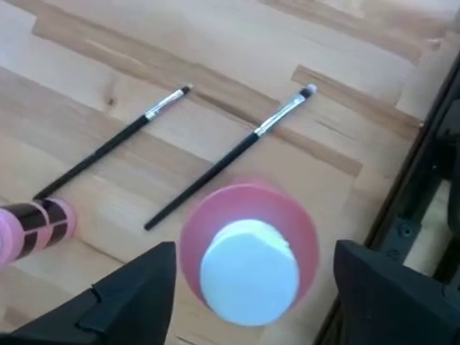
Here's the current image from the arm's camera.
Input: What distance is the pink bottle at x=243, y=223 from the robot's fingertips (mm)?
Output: 13 mm
